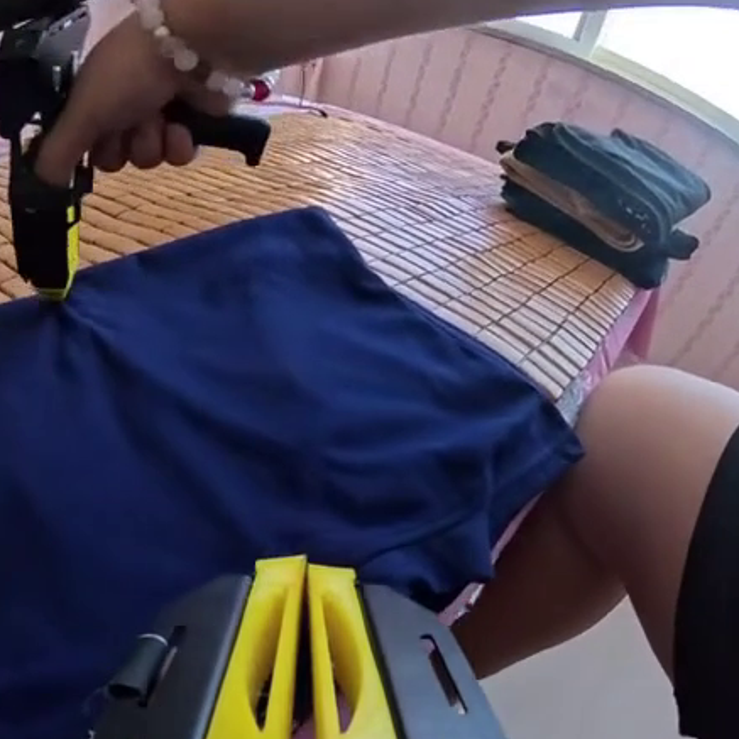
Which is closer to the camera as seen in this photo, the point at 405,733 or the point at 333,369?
the point at 405,733

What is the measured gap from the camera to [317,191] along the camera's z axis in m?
0.626

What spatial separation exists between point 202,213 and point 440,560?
444 millimetres

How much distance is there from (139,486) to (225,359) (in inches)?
4.10

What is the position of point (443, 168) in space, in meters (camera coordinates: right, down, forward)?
(0.147, -0.406, 0.944)

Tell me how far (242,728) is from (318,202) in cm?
59.8

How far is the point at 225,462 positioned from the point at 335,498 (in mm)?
59

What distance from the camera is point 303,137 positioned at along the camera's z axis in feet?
3.019

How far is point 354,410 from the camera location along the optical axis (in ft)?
0.940

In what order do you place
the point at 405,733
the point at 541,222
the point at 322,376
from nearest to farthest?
1. the point at 405,733
2. the point at 322,376
3. the point at 541,222

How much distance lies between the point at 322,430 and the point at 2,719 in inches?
8.31

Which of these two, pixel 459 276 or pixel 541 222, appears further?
pixel 541 222

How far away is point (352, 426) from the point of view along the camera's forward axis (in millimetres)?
275

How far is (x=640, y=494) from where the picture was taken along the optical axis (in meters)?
0.326

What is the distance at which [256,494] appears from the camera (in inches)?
8.76

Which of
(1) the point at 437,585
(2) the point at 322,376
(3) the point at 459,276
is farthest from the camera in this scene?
(3) the point at 459,276

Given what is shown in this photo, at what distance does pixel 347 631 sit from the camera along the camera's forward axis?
87mm

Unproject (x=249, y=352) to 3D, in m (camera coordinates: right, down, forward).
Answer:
(-0.074, -0.013, 0.299)

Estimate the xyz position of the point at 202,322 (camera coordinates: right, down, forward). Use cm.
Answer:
(-10.9, -3.6, 31.3)

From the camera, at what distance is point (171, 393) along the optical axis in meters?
0.257

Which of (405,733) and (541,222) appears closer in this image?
(405,733)

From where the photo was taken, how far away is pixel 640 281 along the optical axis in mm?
701

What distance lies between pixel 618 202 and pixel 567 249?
108 millimetres
